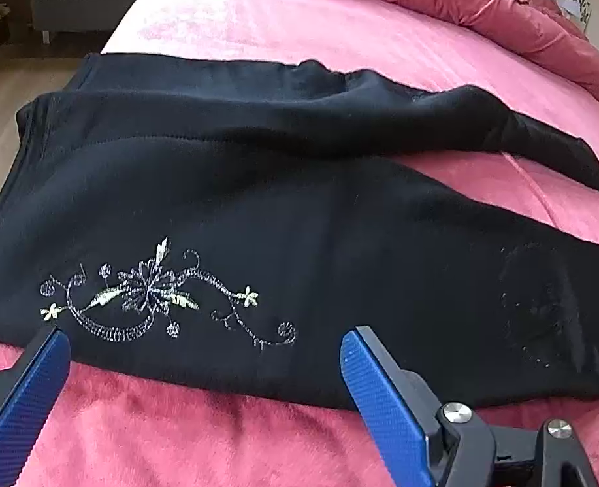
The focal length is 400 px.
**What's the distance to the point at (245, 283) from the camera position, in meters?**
0.270 meters

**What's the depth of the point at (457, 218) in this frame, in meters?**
0.378 meters

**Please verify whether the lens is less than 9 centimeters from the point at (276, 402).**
no

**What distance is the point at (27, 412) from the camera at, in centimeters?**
7.4 centimeters

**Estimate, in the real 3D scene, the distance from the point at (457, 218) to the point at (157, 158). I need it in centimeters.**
28.7 centimeters

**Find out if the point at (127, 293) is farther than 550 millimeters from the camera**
no

